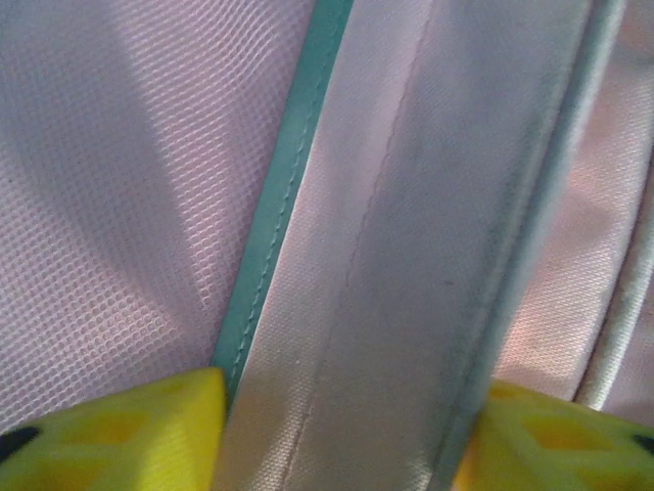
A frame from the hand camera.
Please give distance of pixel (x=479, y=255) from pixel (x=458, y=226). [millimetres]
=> 7 mm
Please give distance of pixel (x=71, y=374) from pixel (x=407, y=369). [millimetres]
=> 75 mm
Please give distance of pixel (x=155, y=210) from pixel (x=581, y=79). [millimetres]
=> 96 mm
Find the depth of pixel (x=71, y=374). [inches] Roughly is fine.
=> It's 4 in away.
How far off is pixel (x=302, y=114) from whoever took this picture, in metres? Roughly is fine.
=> It's 0.09 m away.
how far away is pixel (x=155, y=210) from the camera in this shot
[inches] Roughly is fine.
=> That's 4 in.
